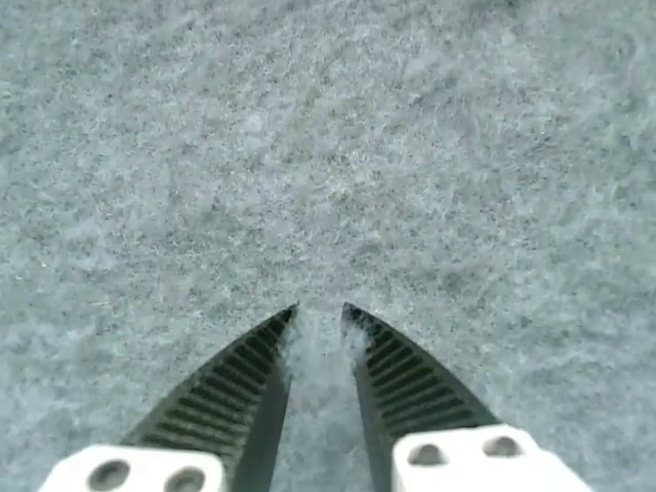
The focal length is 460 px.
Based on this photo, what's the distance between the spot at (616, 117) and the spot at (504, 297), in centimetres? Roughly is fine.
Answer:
Approximately 7 cm.
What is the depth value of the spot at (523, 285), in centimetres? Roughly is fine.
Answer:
Approximately 14 cm.
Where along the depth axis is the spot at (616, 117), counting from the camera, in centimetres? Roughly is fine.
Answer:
Approximately 14 cm.
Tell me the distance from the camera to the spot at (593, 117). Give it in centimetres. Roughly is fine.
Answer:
Approximately 14 cm.
